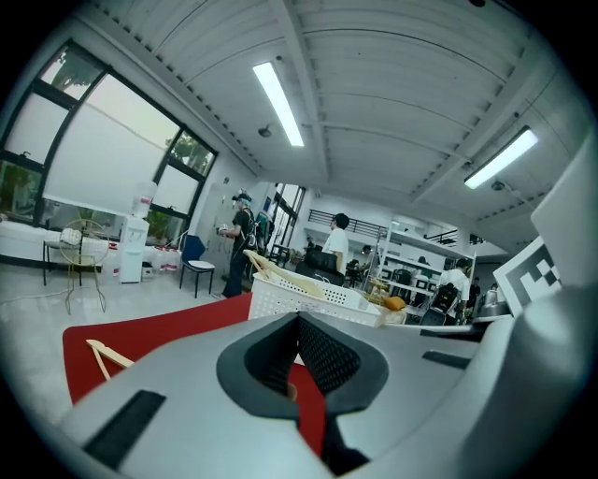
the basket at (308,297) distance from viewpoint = 33 cm
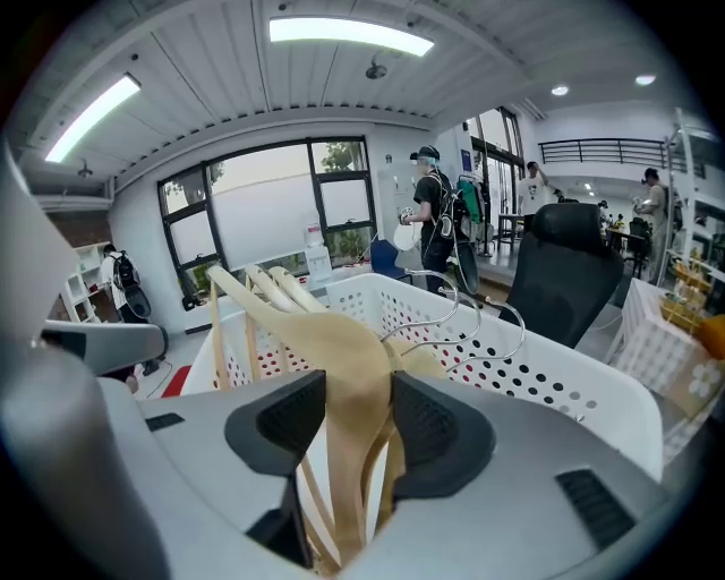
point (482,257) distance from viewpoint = 290 cm
